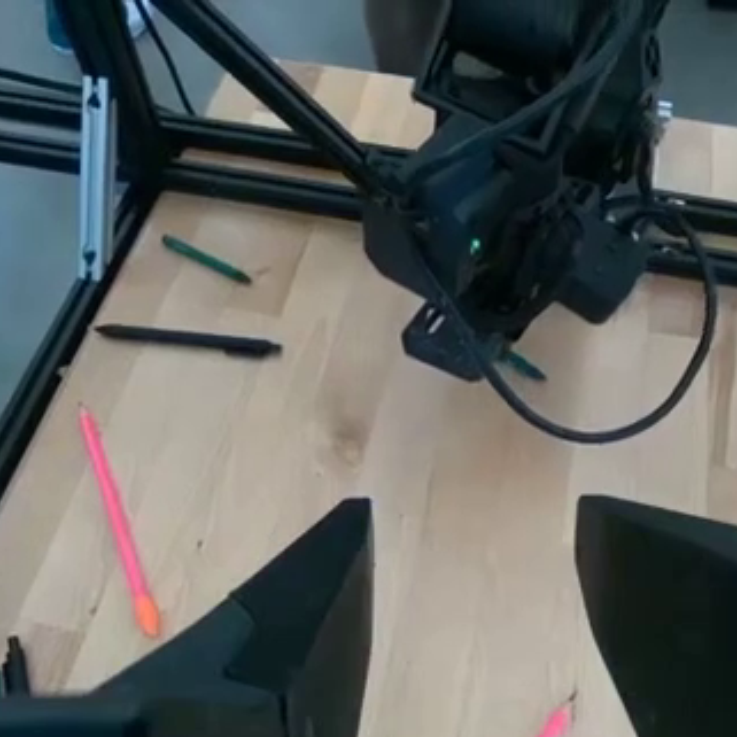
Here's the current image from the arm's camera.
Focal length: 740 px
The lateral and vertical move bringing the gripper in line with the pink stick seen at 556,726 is 72 millimeters right and 275 millimeters down.
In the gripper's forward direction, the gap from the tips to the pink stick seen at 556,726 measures 245 millimeters.
